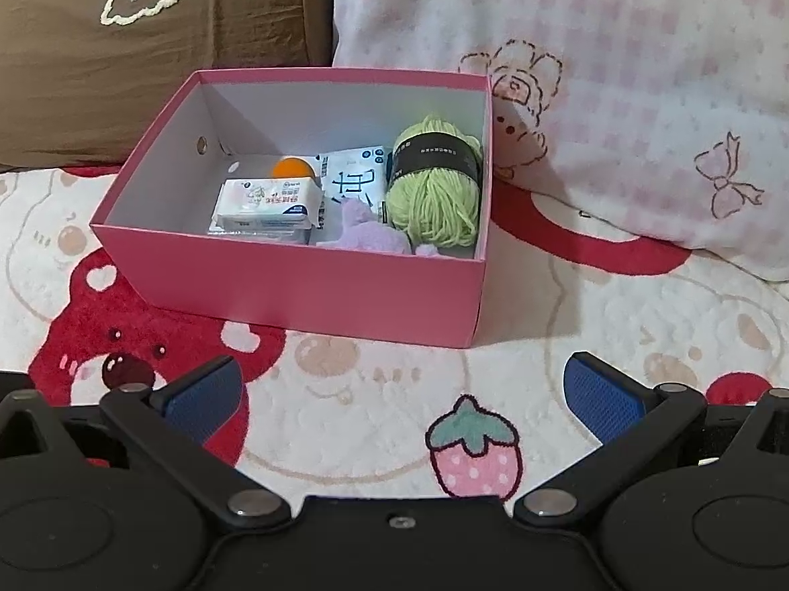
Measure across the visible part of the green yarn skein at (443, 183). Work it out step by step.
Physical span ≈ 7.5 cm
Edges: (390, 177), (482, 189)
Span in pixels = sqrt((482 - 390)^2 + (189 - 177)^2) = 93 px
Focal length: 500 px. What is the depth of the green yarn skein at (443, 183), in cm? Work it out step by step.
Distance = focal length * physical span / span in pixels = 500 * 7.5 / 93 = 40.3 cm
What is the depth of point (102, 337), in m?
0.368
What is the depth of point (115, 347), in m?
0.363
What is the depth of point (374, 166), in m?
0.443
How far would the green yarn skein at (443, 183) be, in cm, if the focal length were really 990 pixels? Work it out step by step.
Distance = focal length * physical span / span in pixels = 990 * 7.5 / 93 = 79.8 cm
